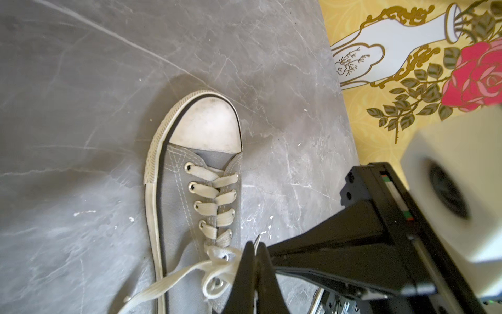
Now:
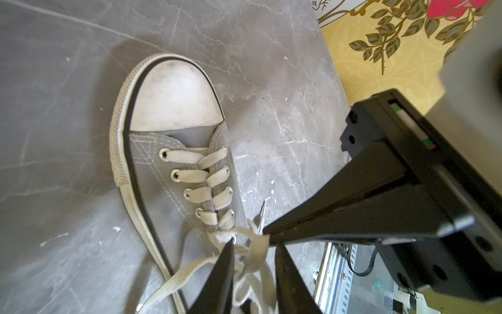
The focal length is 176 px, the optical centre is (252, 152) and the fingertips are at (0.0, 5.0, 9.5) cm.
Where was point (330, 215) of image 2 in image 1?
[316, 253]
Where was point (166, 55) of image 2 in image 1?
[211, 93]
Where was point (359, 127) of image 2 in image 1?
[354, 187]
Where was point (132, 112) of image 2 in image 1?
[175, 129]
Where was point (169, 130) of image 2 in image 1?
[198, 149]
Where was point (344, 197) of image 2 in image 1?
[330, 239]
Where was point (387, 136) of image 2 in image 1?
[373, 199]
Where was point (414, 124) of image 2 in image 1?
[398, 196]
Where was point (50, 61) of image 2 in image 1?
[128, 79]
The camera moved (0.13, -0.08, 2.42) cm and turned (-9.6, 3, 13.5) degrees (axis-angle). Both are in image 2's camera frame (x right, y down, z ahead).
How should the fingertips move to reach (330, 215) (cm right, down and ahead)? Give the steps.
Match in image 1: (316, 253)
Lens distortion: small, but non-square pixels can throw off triangulation
Depth ≈ 9.1 cm
Right of the camera ≈ 4.0 cm
Down from the camera ≈ 3.0 cm
Offset = (right, down, depth) - fingertips = (4.0, 3.0, 9.1) - (0.0, 5.0, 9.5) = (4.0, -2.0, -0.4) cm
Between the fingers? no
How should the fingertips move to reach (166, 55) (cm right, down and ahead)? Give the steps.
Match in image 1: (211, 93)
Lens distortion: small, but non-square pixels can throw off triangulation
Depth ≈ 12.8 cm
Right of the camera ≈ -6.3 cm
Down from the camera ≈ -6.6 cm
Offset = (right, down, depth) - fingertips = (-6.3, -6.6, 12.8) - (0.0, 5.0, 9.5) = (-6.3, -11.6, 3.3) cm
Between the fingers? no
